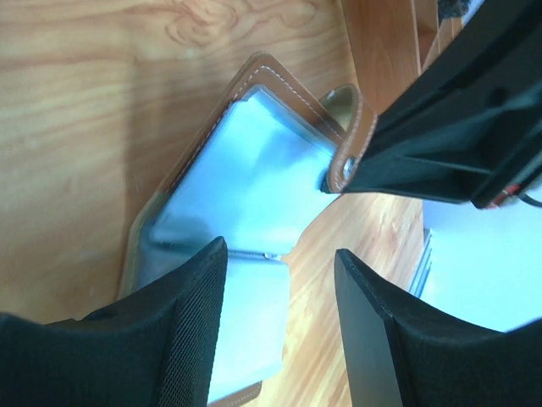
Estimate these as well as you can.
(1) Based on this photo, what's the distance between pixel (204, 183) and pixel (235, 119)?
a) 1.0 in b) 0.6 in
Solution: a
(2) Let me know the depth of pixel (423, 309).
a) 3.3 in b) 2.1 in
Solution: a
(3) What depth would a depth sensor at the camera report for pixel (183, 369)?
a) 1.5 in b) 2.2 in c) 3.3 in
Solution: c
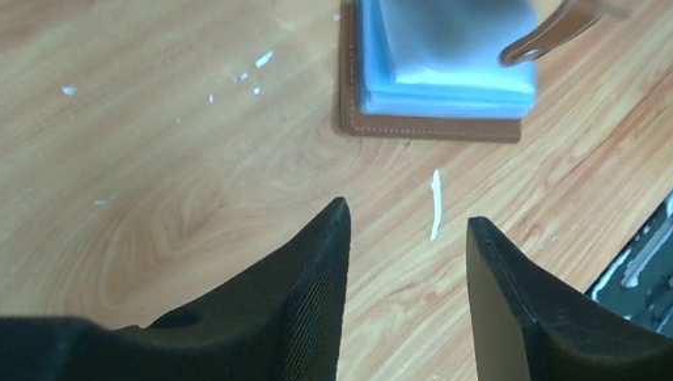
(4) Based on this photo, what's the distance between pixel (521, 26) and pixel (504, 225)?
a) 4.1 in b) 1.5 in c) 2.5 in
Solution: a
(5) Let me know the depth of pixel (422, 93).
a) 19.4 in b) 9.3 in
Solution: b
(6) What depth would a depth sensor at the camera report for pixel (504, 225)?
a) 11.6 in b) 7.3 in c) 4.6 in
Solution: a
